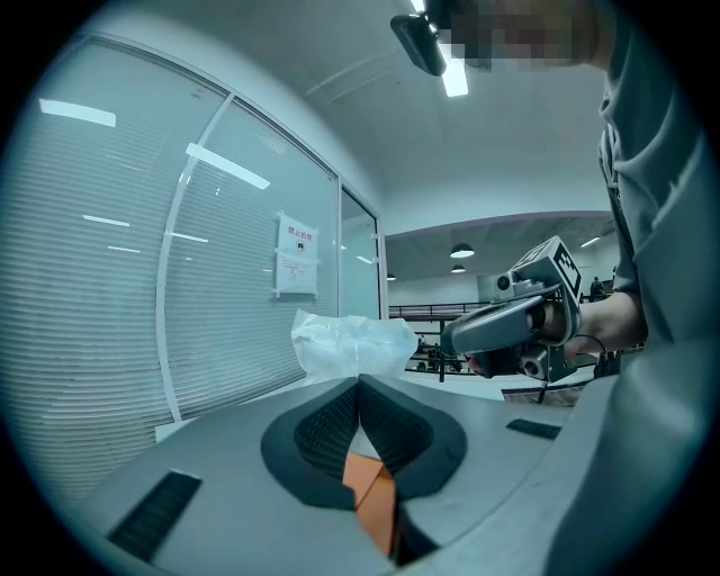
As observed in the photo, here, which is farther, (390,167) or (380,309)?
(390,167)

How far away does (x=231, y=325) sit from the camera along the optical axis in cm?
65.0

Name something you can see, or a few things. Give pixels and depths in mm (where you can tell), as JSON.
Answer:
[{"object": "bag", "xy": [351, 343], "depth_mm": 123}, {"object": "orange box", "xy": [368, 493]}]

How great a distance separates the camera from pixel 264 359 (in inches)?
30.50

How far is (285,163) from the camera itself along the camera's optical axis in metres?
0.94

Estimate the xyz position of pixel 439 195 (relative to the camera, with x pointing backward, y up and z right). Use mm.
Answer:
(-2025, 1272, 1076)

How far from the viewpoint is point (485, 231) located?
4.09 meters

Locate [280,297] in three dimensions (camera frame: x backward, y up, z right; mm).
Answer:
(-902, -53, -448)

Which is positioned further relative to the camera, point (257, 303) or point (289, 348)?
point (289, 348)

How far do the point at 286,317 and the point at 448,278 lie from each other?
561.5cm

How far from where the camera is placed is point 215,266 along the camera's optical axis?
1.983 feet

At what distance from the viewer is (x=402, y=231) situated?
2264 millimetres

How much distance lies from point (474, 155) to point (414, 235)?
1.50 m

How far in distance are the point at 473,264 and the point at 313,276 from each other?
556.7cm

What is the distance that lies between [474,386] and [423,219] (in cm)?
203.3

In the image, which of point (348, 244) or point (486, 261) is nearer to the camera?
point (348, 244)

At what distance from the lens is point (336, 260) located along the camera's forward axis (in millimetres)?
1371

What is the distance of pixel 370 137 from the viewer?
207.6 centimetres
